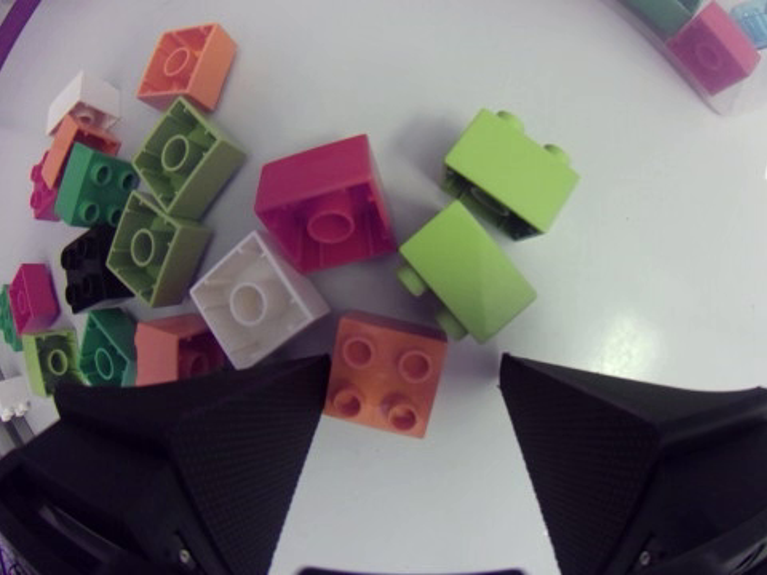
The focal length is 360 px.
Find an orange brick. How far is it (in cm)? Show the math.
Pixel: (387, 371)
Edge pixels: (331, 360), (438, 387)
Size in the image = √((438 − 331)² + (387 − 360)²) = 110 px
True size ≈ 3.2 cm
Distance from the camera = focal length × true size ÷ size in the image = 360 × 3.2 ÷ 110 = 10.5 cm
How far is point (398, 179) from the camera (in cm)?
11.8
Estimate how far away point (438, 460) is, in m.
0.118
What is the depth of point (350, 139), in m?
0.091
